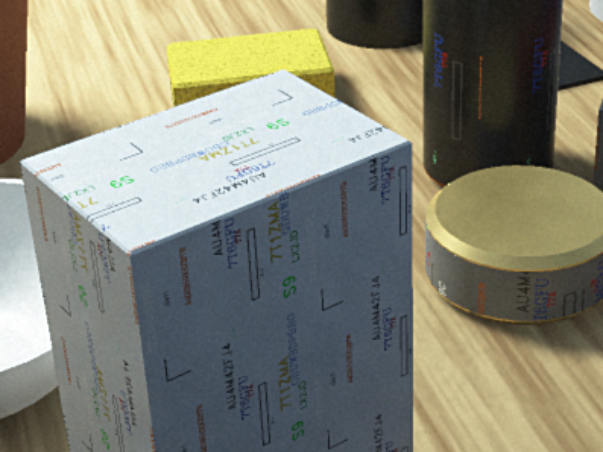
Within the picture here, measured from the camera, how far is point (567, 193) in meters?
0.619

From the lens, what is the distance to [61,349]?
423mm

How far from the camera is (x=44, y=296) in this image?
16.50 inches

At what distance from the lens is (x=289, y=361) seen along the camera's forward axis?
403 mm

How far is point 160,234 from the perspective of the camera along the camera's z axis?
0.358 m

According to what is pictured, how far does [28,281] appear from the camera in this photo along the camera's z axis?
24.22 inches
